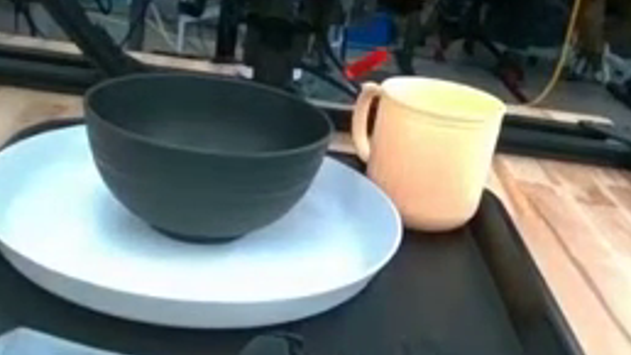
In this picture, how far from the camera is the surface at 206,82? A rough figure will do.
55 centimetres
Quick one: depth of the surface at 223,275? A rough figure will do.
45 centimetres
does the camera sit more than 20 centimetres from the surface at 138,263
yep
